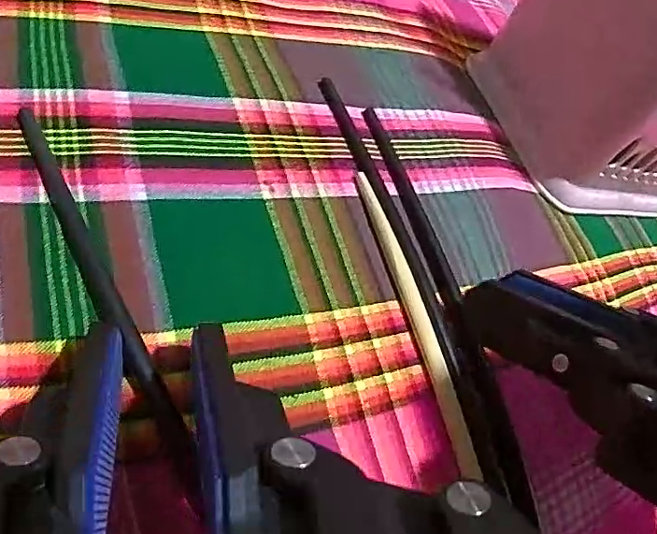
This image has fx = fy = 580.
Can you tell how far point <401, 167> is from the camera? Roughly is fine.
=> Approx. 21 centimetres.
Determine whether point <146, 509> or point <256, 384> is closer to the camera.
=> Point <146, 509>.
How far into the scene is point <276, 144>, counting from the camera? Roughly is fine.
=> Approx. 18 centimetres.
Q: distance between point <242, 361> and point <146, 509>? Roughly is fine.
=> Approx. 4 centimetres.
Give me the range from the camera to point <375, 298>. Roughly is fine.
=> Approx. 17 centimetres.
